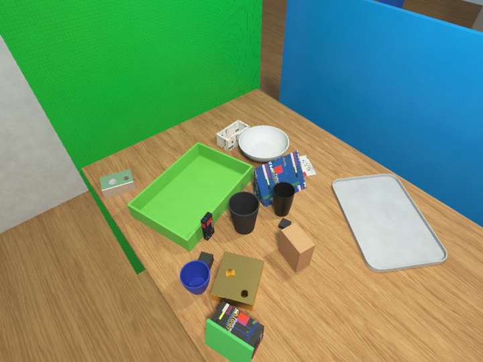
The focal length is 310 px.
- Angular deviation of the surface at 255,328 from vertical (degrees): 90
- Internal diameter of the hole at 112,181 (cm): 2.2
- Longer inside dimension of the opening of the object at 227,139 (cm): 9.0
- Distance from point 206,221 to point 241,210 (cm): 11.4
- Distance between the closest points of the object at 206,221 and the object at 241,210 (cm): 4.2
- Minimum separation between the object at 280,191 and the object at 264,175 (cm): 1.2
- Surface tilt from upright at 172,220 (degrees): 90
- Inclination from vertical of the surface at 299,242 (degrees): 90
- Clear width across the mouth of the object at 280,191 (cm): 5.2
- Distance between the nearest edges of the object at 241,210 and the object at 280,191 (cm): 4.7
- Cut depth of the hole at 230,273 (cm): 2.7
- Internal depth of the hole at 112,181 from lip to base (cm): 1.1
